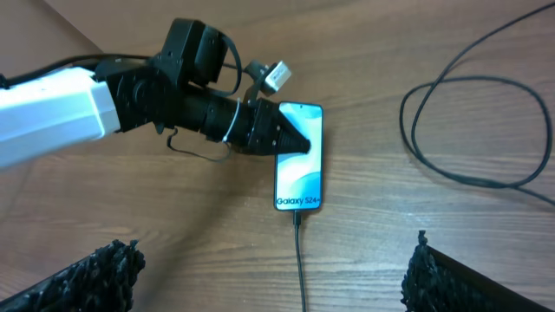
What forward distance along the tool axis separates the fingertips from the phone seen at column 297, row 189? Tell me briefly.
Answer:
28.7 centimeters along the approach axis.
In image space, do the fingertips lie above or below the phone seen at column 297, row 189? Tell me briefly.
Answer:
In the photo, the fingertips are below the phone seen at column 297, row 189.
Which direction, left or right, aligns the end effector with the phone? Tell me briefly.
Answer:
From what I can see, right.
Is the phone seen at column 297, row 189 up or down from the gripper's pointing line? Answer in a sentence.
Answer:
Shift down.
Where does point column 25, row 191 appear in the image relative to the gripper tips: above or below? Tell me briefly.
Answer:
In the image, point column 25, row 191 is above the gripper tips.
